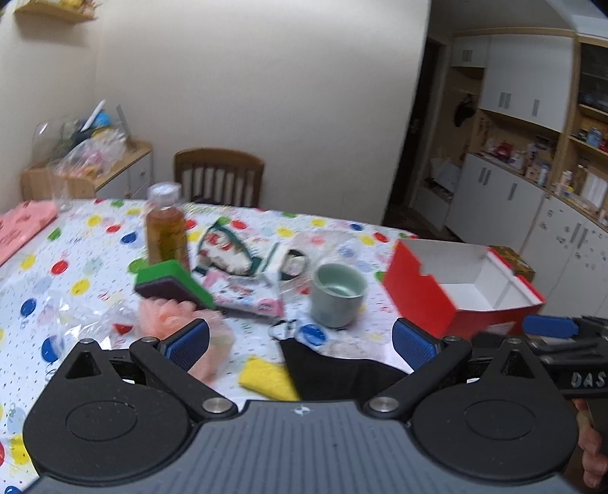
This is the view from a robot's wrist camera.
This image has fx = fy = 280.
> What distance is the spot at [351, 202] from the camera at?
About 154.3 cm
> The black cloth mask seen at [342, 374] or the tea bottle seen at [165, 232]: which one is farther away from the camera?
The tea bottle
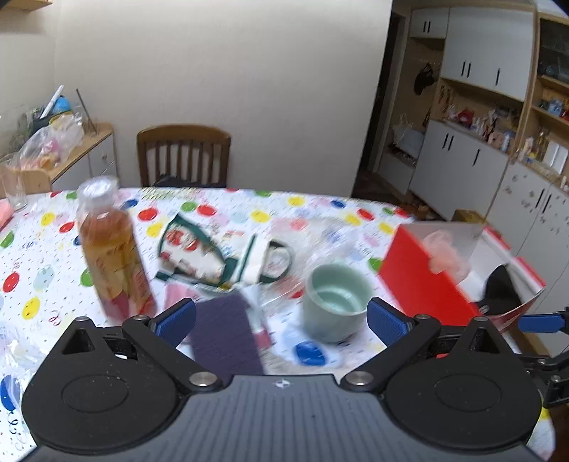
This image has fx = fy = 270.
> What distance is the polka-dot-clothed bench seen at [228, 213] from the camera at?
About 54.9 cm
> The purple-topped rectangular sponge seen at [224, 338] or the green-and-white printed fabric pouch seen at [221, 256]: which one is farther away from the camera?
The green-and-white printed fabric pouch
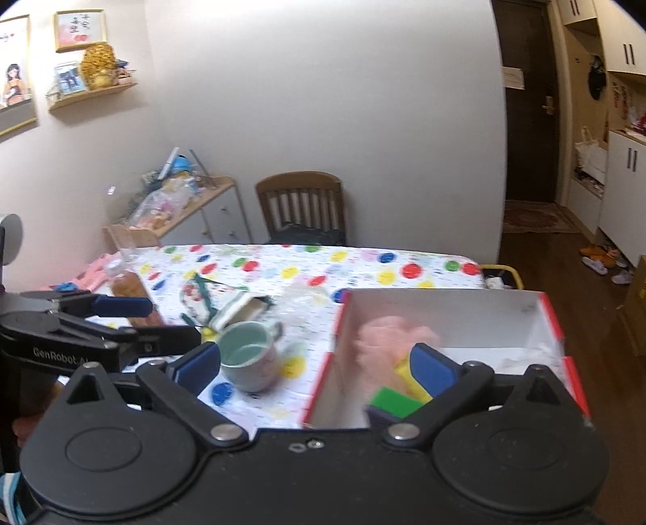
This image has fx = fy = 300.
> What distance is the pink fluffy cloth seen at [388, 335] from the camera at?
About 33.4 cm
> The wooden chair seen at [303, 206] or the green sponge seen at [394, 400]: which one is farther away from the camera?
The wooden chair
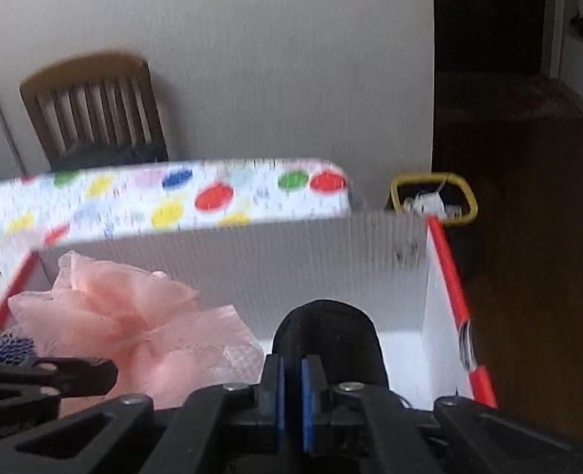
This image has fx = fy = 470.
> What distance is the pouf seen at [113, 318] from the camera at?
About 20.7 cm
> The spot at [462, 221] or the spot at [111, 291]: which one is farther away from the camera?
The spot at [462, 221]
